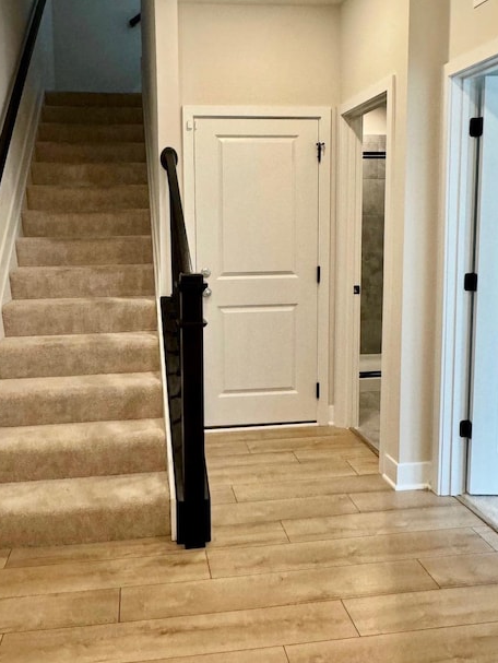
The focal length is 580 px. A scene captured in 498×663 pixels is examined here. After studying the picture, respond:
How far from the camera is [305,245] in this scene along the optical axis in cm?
364

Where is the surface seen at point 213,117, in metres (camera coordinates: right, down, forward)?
(-0.21, -1.28, 3.36)

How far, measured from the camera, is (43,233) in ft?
11.8

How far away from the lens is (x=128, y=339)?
10.0ft

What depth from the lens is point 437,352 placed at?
287cm

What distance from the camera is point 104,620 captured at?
2011mm

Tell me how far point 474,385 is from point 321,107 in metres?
1.85

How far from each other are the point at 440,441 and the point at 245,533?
106 centimetres

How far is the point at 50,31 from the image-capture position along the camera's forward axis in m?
5.11

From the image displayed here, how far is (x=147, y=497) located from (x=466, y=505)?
1.50 metres

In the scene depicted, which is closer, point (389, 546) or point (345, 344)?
point (389, 546)

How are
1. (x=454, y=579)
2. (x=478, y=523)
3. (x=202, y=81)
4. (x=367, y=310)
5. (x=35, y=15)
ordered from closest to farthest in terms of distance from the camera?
(x=454, y=579)
(x=478, y=523)
(x=202, y=81)
(x=35, y=15)
(x=367, y=310)

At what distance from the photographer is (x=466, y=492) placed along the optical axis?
2.96m

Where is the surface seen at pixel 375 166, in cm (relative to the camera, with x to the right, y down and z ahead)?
(120, -158, 550)

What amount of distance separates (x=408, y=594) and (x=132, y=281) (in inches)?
84.5

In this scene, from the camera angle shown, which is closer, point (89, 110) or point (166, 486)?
point (166, 486)

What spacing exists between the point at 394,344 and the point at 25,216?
2.37 meters

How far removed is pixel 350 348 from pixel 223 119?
1.61m

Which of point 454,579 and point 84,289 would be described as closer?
point 454,579

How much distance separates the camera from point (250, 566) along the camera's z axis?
233 cm

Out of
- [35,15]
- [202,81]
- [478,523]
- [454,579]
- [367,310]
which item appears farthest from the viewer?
[367,310]

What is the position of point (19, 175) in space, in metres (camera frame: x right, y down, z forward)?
(-1.48, -1.01, 3.58)

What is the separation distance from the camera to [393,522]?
268 cm
